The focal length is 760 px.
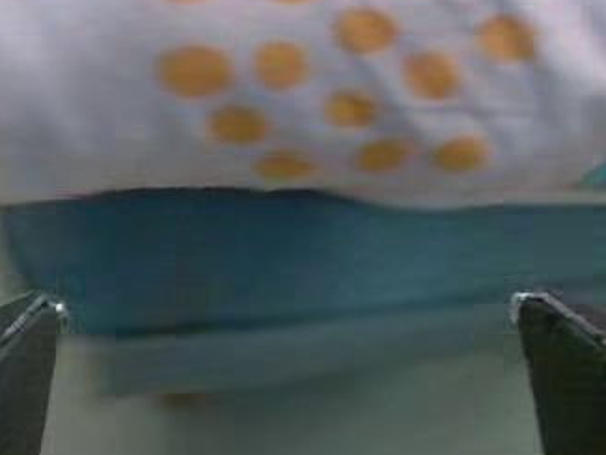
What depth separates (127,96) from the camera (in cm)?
18.9

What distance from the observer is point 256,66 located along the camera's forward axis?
0.634 ft

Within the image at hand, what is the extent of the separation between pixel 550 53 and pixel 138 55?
0.369 ft

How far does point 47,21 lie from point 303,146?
78mm

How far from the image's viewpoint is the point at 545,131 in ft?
0.76

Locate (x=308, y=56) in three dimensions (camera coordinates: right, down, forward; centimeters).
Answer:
(0.1, -4.4, 19.7)

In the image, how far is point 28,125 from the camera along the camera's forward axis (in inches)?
7.28

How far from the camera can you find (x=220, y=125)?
204 mm

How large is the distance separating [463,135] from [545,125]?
2.4cm

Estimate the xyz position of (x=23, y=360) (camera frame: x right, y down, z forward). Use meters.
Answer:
(-0.034, 0.016, 0.090)

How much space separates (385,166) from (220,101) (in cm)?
6.1

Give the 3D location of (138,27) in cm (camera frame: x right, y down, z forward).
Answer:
(-3.9, -4.8, 18.0)

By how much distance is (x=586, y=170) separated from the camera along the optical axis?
0.25m

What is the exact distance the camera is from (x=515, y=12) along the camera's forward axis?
0.21 m

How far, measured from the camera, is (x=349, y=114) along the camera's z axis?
21.2 centimetres

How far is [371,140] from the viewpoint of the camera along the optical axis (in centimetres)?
22.2

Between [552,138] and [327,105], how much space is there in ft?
0.24
